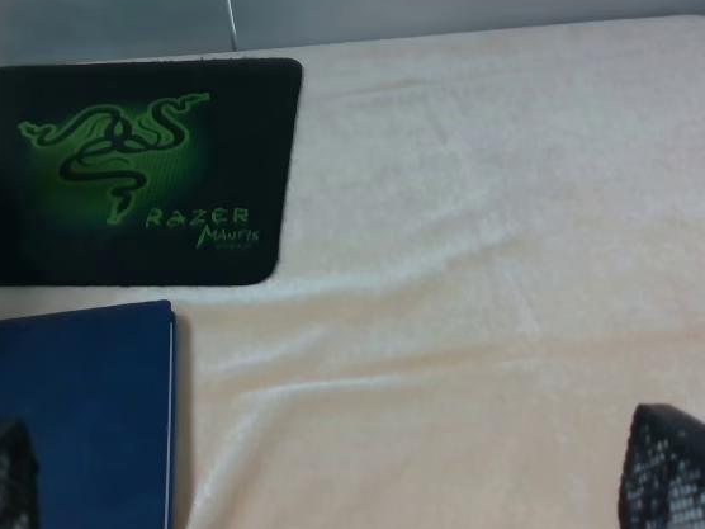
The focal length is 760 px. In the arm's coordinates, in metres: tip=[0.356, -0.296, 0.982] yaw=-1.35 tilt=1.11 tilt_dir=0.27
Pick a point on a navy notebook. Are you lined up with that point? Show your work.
Navy notebook: pixel (86, 377)
Where the gripper would land if lowered straight down: below the picture
Gap right in the picture ≈ -0.148 m
Gap up in the picture ≈ 0.187 m
Picture right, in the arm's axes = (cos(yaw), sin(yaw)) = (cos(-1.35), sin(-1.35)) = (0.219, -0.976)
Picture up, in the arm's axes = (-sin(yaw), cos(yaw)) = (0.976, 0.219)
Move = gap right × picture right + gap up × picture up = -0.148 × (0.219, -0.976) + 0.187 × (0.976, 0.219) = (0.150, 0.185) m
Target = tip + move = (0.356, -0.296) + (0.150, 0.185) = (0.506, -0.111) m
Length of the move = √(0.150² + 0.185²) = 0.238 m
Lined up (within 0.02 m)? 0.238 ≥ 0.02, so no
